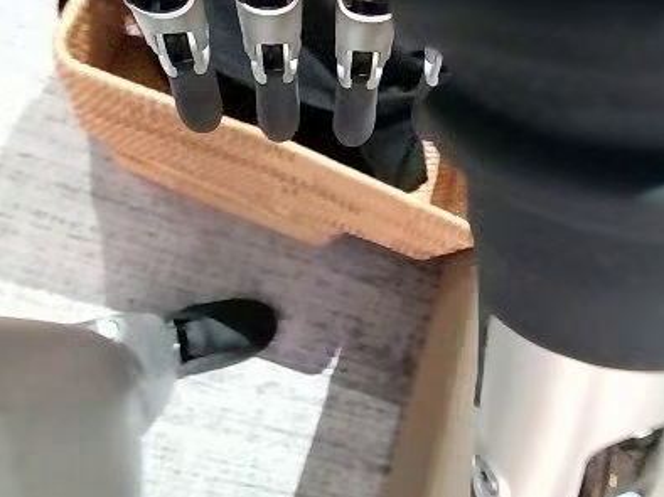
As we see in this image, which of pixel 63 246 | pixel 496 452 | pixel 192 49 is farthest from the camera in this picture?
pixel 63 246

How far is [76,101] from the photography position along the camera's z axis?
15.82 inches

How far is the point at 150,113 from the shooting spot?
14.99 inches

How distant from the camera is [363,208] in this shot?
0.447 m

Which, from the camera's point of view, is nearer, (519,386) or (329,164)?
(519,386)

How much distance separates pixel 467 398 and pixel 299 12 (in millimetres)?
344

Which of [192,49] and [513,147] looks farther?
[192,49]

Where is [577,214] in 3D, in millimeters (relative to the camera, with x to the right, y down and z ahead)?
(24, -3, 53)

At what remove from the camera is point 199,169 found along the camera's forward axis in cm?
47.4

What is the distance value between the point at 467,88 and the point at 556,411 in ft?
0.139

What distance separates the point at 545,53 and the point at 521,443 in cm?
5.3

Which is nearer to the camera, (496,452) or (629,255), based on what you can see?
(629,255)

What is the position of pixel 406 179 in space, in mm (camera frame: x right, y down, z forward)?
(75, -68, 527)

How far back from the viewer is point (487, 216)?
6.2 cm

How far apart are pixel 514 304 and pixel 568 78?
2.7 centimetres

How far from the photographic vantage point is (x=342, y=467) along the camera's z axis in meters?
0.588

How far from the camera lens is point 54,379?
0.617 feet

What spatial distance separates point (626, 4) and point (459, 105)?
0.064 ft

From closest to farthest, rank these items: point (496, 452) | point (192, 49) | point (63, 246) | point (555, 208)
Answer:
point (555, 208) → point (496, 452) → point (192, 49) → point (63, 246)

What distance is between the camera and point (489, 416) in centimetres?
7.9

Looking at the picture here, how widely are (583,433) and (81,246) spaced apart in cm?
56.6

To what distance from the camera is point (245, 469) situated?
0.558 m

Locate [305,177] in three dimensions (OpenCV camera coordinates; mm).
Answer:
(-21, -57, 424)
